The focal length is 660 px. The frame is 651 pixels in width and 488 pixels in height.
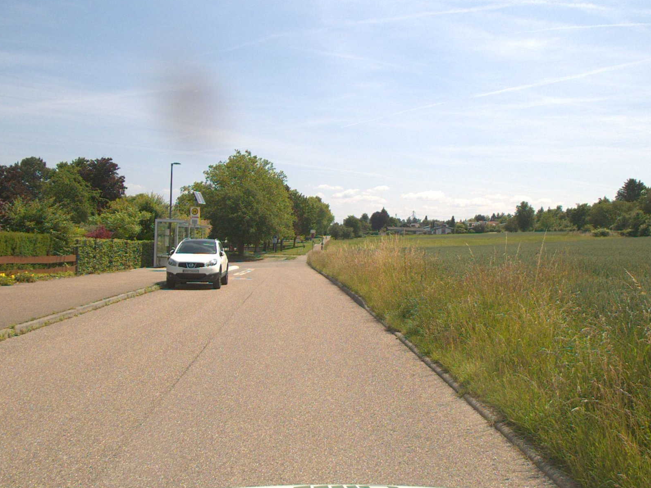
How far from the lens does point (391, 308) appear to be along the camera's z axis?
504 inches

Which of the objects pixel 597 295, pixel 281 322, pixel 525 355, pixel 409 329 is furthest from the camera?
pixel 281 322

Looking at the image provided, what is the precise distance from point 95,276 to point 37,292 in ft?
26.1

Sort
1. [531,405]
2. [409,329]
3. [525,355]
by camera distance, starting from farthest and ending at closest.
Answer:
[409,329]
[525,355]
[531,405]

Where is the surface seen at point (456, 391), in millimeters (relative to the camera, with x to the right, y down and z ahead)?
(1324, 1425, 6748)

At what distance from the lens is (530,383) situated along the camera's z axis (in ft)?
18.4

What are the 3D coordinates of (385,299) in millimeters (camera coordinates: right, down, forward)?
(1195, 1051, 13288)

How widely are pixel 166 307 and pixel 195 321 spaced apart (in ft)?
9.52

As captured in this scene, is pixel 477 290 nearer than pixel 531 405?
No

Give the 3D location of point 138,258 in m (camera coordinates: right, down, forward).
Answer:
(-9.64, 0.70, 34.01)

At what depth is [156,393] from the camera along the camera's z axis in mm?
6637

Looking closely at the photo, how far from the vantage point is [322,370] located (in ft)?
26.2

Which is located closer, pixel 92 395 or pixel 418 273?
pixel 92 395

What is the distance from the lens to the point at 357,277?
748 inches

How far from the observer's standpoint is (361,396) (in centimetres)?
664

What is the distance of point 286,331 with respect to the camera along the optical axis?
11.3 metres

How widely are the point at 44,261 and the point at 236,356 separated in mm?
14847

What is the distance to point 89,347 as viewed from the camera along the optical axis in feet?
30.5

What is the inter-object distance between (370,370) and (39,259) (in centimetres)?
1616

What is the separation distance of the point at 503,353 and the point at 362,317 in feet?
23.8

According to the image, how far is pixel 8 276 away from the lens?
1842 centimetres

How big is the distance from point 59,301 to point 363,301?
710 cm

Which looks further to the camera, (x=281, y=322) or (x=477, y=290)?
(x=281, y=322)
